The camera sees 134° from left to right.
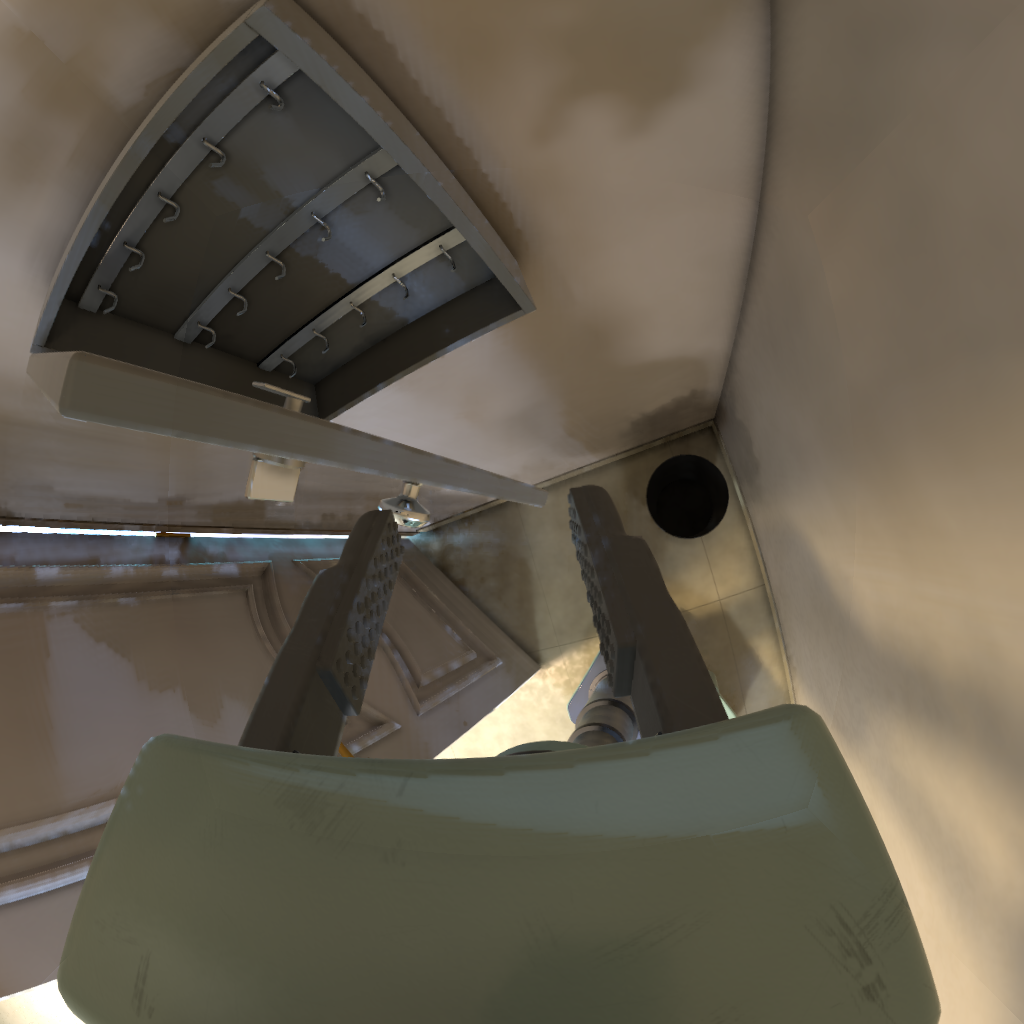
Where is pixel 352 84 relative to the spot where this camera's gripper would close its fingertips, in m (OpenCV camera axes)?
(-0.074, -0.220, 0.003)

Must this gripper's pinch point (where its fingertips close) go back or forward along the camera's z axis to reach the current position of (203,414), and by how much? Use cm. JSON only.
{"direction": "back", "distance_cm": 3.8}

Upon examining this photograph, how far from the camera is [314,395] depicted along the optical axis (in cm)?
49.4

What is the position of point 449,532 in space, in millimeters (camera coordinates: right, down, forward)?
(-250, 82, 1737)

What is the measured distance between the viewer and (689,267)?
1.602 ft

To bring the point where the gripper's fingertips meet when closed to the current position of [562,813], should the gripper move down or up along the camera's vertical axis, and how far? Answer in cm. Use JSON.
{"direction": "down", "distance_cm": 2.9}

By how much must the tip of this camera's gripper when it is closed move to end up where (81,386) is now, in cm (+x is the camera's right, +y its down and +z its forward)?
(-8.9, -2.7, -7.2)

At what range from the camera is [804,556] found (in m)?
0.77

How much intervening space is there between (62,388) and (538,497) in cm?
33.1

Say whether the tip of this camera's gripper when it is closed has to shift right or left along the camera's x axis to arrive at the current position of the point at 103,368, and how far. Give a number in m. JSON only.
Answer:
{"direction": "left", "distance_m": 0.086}

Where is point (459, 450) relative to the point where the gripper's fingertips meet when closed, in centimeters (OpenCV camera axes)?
(-10.9, -13.6, 83.4)

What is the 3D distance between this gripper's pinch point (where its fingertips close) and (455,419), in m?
0.69

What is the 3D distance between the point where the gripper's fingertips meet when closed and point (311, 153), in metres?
0.28

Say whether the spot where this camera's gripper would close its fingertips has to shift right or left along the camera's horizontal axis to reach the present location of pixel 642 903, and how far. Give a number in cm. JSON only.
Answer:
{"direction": "right", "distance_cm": 1.9}

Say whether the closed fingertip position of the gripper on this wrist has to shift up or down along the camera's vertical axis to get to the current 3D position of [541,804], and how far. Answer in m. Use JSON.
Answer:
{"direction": "down", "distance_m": 0.028}

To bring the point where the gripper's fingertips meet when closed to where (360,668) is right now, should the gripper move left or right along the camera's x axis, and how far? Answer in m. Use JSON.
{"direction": "left", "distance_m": 0.023}

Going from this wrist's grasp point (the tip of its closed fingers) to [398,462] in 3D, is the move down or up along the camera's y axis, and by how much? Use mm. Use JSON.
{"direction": "up", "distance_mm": 20}

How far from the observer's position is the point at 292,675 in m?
0.07
